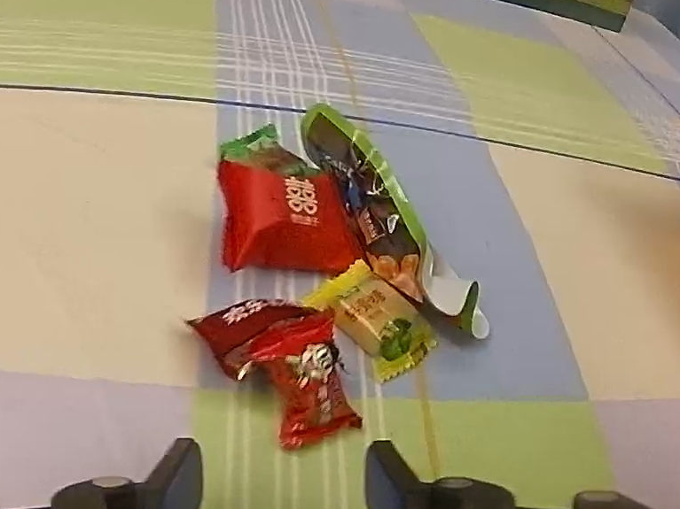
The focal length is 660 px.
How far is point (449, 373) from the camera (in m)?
0.234
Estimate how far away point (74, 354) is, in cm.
20.9
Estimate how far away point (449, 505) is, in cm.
9.9
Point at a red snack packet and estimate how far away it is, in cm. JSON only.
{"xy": [284, 221], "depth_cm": 23.4}
